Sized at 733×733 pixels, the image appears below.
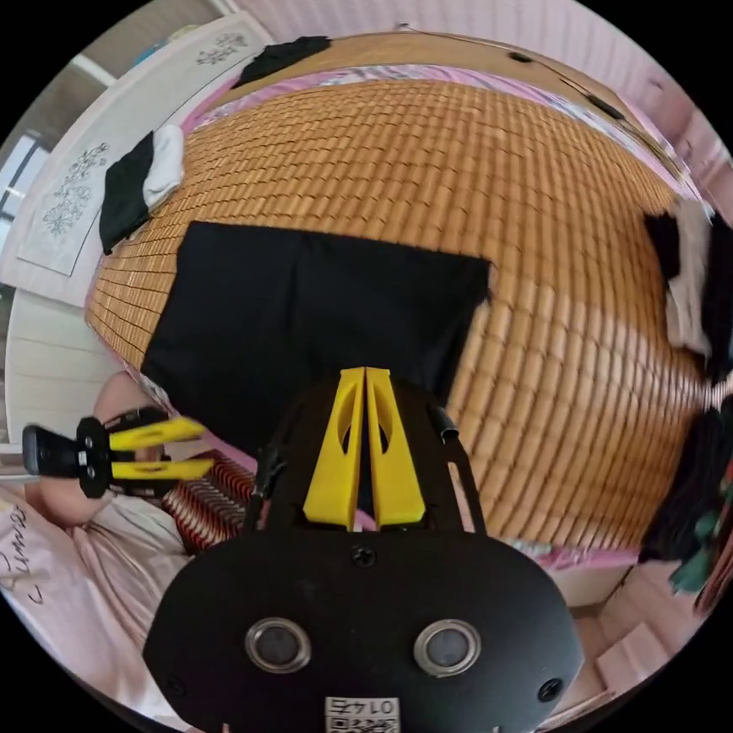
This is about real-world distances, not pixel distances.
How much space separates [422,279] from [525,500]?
27.6 cm

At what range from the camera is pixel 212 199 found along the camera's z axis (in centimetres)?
36.0

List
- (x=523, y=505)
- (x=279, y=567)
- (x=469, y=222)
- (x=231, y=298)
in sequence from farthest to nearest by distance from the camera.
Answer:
(x=231, y=298)
(x=469, y=222)
(x=523, y=505)
(x=279, y=567)

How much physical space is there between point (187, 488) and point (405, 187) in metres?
0.63

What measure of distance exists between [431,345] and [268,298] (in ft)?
0.70

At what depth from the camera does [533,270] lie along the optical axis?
22.6 centimetres

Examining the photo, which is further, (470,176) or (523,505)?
(470,176)

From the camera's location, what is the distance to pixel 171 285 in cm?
34.7

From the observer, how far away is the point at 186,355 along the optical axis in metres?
0.31

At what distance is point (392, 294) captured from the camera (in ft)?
0.84

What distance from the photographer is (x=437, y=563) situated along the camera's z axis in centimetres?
4.0

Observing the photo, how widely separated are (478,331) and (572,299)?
0.14 metres

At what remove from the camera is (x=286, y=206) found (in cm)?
31.4

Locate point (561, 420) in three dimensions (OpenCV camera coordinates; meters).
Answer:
(0.216, 0.059, 0.204)

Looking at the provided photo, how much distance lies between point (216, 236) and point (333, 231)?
0.734 ft

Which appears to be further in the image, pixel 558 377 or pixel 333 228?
pixel 333 228

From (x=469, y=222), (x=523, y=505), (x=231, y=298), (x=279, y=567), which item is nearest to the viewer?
(x=279, y=567)

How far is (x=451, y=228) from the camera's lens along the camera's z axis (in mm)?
254

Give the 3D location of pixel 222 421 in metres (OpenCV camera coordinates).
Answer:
(-0.201, 0.076, 0.289)

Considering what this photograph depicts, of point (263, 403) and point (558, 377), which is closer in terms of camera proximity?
point (558, 377)

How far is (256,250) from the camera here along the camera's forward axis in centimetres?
30.4

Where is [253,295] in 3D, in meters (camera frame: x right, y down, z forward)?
(-0.154, -0.098, 0.294)

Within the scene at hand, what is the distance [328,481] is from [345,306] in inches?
8.87
